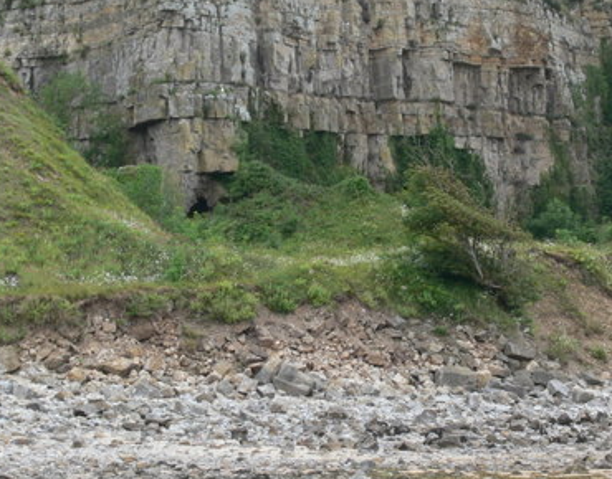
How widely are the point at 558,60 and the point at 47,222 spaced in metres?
41.1

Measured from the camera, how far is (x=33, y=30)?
5542 centimetres

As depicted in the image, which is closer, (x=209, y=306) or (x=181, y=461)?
(x=181, y=461)

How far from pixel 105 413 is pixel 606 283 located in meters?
19.5

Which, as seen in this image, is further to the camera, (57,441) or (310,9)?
(310,9)

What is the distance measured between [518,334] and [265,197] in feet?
66.9

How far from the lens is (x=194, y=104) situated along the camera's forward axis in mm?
49440

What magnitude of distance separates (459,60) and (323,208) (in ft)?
53.1

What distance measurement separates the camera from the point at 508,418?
2174cm

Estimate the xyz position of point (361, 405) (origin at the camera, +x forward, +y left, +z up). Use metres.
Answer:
(22.37, -1.15, -3.45)

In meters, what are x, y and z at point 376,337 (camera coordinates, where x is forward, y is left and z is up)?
(27.47, -1.80, -2.51)

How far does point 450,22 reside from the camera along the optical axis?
195 ft

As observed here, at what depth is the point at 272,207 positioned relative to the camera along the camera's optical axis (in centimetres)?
4736

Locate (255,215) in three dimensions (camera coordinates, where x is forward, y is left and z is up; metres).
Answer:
(46.80, 2.18, 1.04)

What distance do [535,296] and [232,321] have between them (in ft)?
32.1

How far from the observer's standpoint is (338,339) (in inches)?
1055

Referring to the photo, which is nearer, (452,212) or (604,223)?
(452,212)

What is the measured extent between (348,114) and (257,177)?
9379mm

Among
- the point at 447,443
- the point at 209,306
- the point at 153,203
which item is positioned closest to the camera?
the point at 447,443

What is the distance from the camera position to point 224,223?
151 feet

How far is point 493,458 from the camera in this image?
1703 centimetres

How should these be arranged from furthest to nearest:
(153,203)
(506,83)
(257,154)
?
(506,83)
(257,154)
(153,203)

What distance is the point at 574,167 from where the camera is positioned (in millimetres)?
64903
